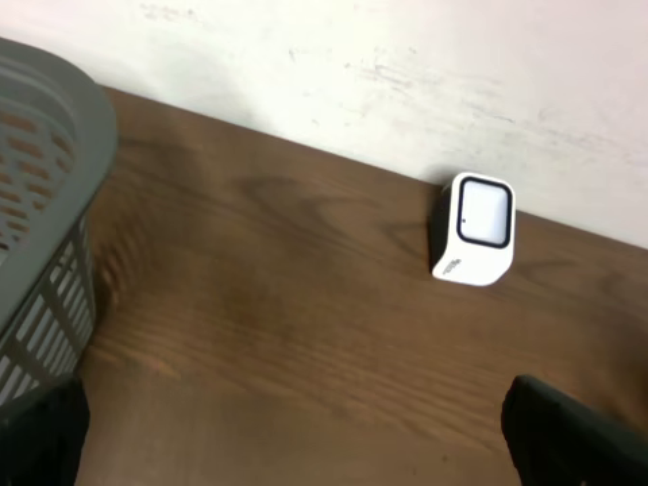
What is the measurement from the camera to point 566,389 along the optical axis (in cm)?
55.3

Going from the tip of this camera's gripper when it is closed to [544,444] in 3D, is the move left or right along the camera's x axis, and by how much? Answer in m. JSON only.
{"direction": "right", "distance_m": 0.049}

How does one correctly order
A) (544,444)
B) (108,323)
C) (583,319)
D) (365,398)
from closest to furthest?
(544,444) < (108,323) < (365,398) < (583,319)

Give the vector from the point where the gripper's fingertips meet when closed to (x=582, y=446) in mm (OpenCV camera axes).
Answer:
(51, 0, -20)

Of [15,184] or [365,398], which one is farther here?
[365,398]

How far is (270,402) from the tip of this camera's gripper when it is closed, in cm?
38.1

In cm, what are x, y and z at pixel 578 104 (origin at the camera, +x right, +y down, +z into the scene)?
(29.0, -15.9, 52.2)

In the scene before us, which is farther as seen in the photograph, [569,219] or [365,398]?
[569,219]

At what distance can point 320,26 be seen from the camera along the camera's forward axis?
0.483m

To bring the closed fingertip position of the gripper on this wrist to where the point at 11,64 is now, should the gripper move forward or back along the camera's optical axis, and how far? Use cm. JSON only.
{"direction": "forward", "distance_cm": 15.6}

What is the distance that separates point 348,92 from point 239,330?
31.9 cm

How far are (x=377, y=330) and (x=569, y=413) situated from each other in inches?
17.69

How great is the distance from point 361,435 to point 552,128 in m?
0.428

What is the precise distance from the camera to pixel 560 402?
3.24 inches

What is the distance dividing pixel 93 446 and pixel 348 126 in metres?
0.474

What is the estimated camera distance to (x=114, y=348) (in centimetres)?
43.2

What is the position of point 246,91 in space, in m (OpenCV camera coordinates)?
(-0.103, -0.201, 0.572)

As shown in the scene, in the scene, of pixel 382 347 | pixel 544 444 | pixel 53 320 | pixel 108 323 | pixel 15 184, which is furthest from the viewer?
pixel 382 347

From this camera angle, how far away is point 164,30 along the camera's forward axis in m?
0.513

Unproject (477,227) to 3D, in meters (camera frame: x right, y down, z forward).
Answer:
(0.185, -0.019, 0.547)

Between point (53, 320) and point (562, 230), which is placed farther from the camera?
point (562, 230)

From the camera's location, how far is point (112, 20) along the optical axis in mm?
512

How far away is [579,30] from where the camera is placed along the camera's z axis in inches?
17.72

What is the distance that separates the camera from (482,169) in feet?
2.062

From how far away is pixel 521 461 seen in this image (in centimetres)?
9.3

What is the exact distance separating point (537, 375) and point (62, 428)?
575 mm

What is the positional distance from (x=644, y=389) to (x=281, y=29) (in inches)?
24.91
